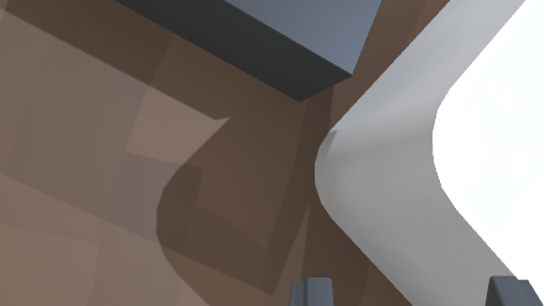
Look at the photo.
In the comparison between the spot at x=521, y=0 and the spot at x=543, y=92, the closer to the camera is the spot at x=521, y=0.
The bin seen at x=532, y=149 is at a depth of twenty-nine centimetres.
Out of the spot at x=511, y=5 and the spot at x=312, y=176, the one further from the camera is the spot at x=312, y=176.
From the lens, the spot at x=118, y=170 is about twenty-three centimetres away.
